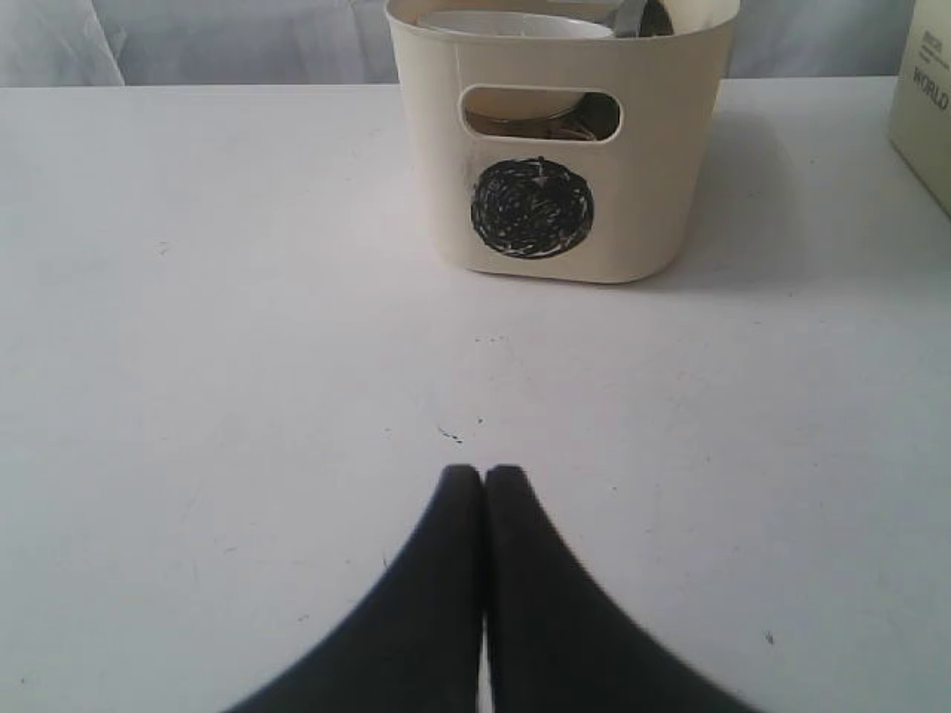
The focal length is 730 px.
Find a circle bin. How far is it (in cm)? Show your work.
Location: (589, 211)
Edges: (412, 141), (705, 141)
Apparent size = 705 - 412 = 293 px
True size ≈ 15.1 cm
Depth = focal length * true size / apparent size = 730 * 15.1 / 293 = 37.6 cm
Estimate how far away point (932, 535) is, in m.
0.284
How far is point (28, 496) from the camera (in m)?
0.318
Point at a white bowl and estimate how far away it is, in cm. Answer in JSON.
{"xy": [513, 104], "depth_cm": 37.8}
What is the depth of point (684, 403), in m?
0.345
